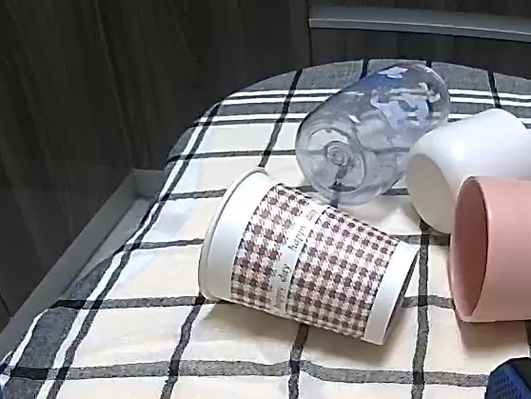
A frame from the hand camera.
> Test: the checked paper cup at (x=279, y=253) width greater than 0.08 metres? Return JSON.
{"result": false}
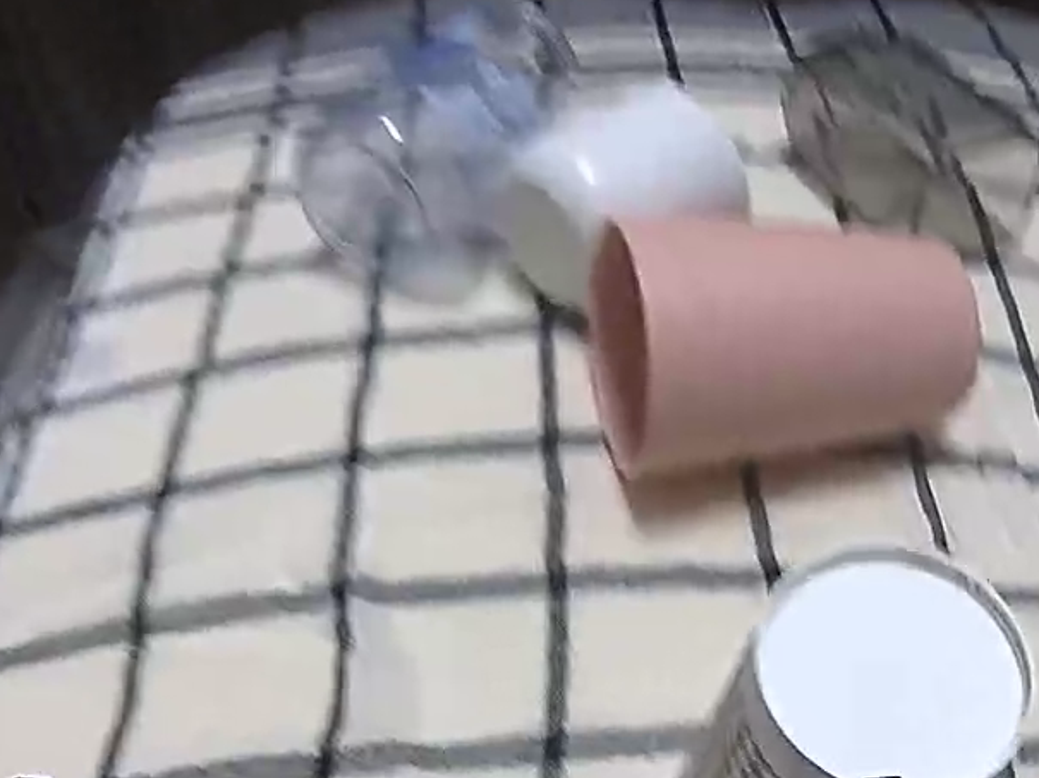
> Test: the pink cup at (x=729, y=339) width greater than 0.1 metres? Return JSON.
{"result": false}
